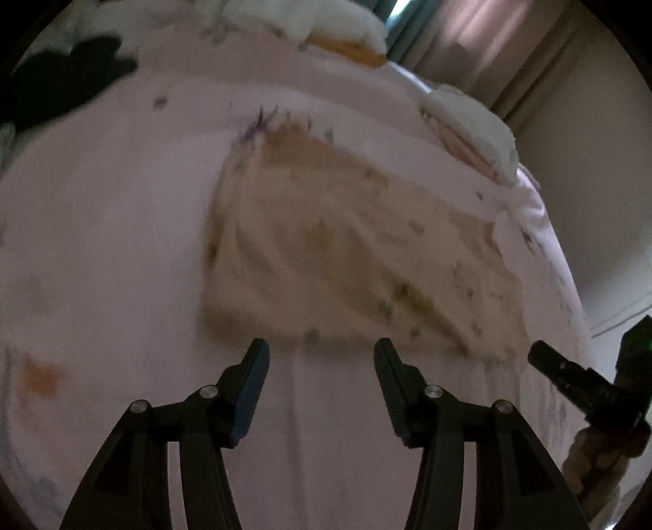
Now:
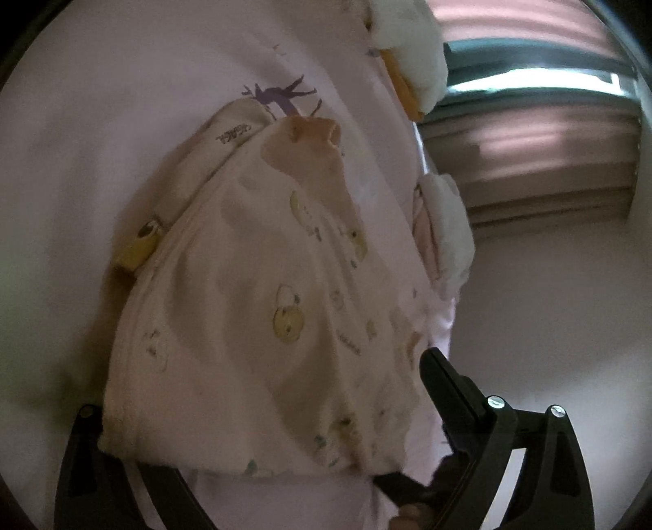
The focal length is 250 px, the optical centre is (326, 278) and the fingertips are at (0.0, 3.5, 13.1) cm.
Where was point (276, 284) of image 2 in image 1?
[301, 221]
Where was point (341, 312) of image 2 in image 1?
[373, 222]
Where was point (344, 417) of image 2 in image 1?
[402, 287]
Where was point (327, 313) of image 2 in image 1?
[352, 223]
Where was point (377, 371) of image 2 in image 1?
[440, 256]
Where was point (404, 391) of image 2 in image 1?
[495, 274]
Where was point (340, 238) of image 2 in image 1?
[356, 182]
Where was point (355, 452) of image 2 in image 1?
[444, 326]
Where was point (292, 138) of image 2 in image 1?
[274, 148]
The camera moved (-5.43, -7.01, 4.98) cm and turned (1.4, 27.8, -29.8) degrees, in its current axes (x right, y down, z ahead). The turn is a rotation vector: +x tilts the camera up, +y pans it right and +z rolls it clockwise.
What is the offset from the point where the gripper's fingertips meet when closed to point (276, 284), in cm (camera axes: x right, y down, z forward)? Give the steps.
Same point in image 1: (301, 221)
Lens distortion: small
Corrected for the turn = (301, 221) rotated by (-1.4, -27.8, 29.8) degrees = (206, 179)
Disparity in y = 179 - 284 = -105 px
Pixels from centre = 179 - 278 = -99 px
Depth = (focal length * move down - pixels from centre * move ahead) / disparity = (250 * (-7.01) - (-99) * 4.98) / (-105) = (-1752.5 - (-493.02)) / (-105) = -1259.48 / (-105) = 12.0 cm
Right of the camera = (x - centre x) * depth / focal length = (276 - 326) * 12.0 / 250 = -2.4 cm
Down from the camera = (y - centre y) * depth / focal length = (284 - 278) * 12.0 / 250 = 0.3 cm
Offset = (right, down, depth) - fingertips = (-2.4, 0.3, 12.0) - (0.0, 3.5, 13.1) = (-2.4, -3.2, -1.1) cm
Between the fingers? no
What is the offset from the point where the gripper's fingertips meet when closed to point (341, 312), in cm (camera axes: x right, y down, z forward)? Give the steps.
Same point in image 1: (373, 222)
Lens distortion: small
Corrected for the turn = (373, 222) rotated by (-1.4, -27.8, 29.8) degrees = (275, 227)
Disparity in y = 227 - 312 = -85 px
Pixels from centre = 227 - 278 = -51 px
Depth = (focal length * move down - pixels from centre * move ahead) / disparity = (250 * (-7.01) - (-51) * 4.98) / (-85) = (-1752.5 - (-253.98)) / (-85) = -1498.52 / (-85) = 17.6 cm
Right of the camera = (x - centre x) * depth / focal length = (341 - 326) * 17.6 / 250 = 1.1 cm
Down from the camera = (y - centre y) * depth / focal length = (312 - 278) * 17.6 / 250 = 2.4 cm
Offset = (right, down, depth) - fingertips = (1.1, 2.4, 17.6) - (0.0, 3.5, 13.1) = (1.1, -1.1, 4.5) cm
Between the fingers? no
